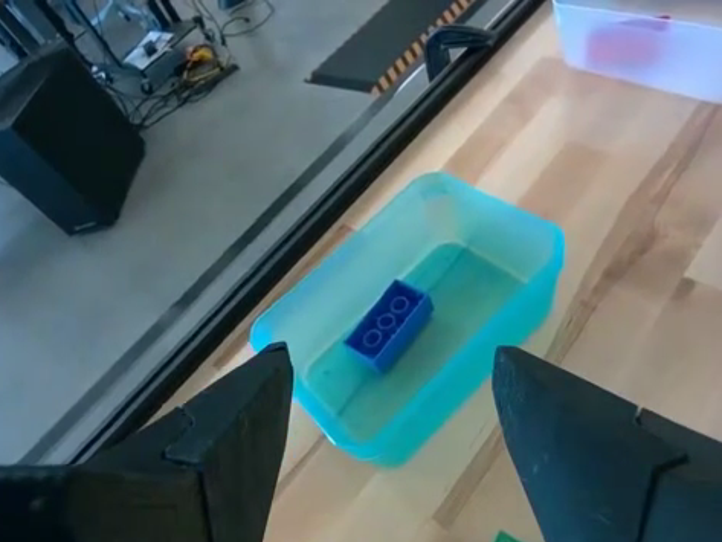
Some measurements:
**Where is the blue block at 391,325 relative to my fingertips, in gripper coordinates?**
0.7 inches to the right; 3.7 inches down; 8.7 inches forward

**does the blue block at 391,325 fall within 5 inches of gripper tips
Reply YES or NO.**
NO

